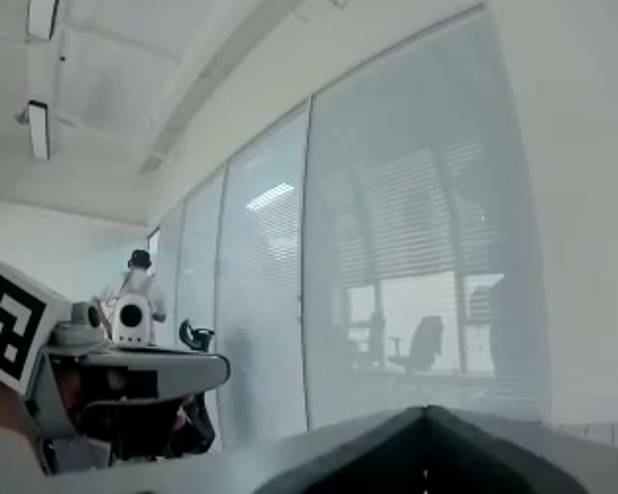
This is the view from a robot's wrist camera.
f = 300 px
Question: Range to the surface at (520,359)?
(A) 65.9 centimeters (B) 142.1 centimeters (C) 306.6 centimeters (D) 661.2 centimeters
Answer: (A) 65.9 centimeters

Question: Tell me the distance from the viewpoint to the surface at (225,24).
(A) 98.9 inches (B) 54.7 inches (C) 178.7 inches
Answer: (A) 98.9 inches

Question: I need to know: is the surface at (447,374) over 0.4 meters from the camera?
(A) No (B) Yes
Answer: (B) Yes

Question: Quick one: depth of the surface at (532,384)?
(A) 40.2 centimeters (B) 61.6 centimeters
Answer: (B) 61.6 centimeters

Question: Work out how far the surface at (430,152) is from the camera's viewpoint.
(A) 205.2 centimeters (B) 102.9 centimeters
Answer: (B) 102.9 centimeters

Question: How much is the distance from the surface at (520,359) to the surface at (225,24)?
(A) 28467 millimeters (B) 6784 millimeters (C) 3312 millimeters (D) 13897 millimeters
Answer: (C) 3312 millimeters

